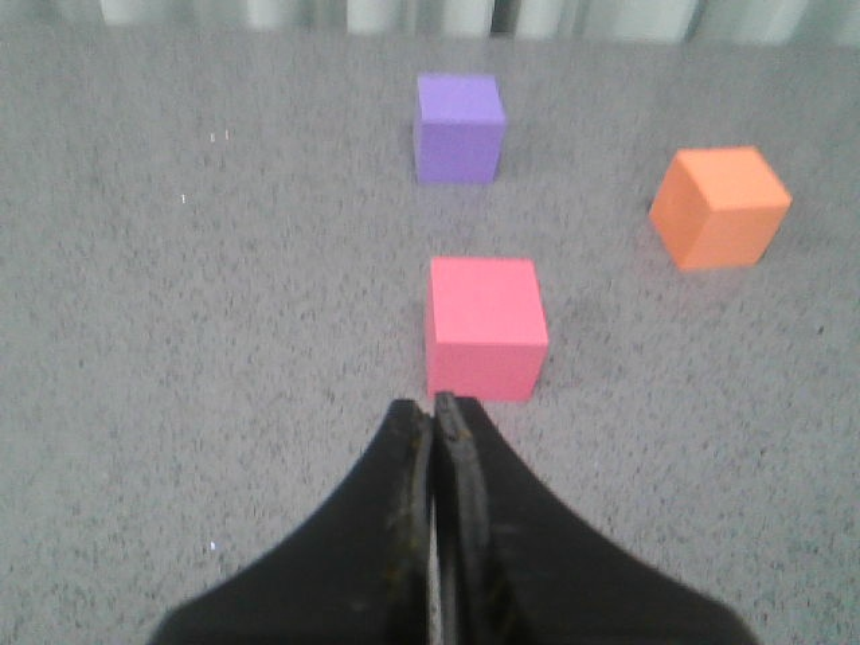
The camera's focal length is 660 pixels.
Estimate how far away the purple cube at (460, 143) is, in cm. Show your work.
Actual size ≈ 8.1 cm
Edge pixels: (460, 75), (460, 182)
Size in pixels = 182 − 75 = 107 px
Distance from the camera = focal length × actual size ÷ size in pixels = 660 × 8.1 ÷ 107 = 50.0 cm
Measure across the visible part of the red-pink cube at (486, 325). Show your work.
Actual size ≈ 8.3 cm
Edge pixels: (486, 258), (486, 399)
Size in pixels = 399 − 258 = 141 px
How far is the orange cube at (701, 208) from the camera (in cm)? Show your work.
Actual size ≈ 9.4 cm
Edge pixels: (650, 211), (789, 205)
Size in pixels = √((789 − 650)² + (211 − 205)²) = 139 px
Distance from the camera = focal length × actual size ÷ size in pixels = 660 × 9.4 ÷ 139 = 44.6 cm
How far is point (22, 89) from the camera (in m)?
0.56
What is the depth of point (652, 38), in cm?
70.3
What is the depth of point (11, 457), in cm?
34.7
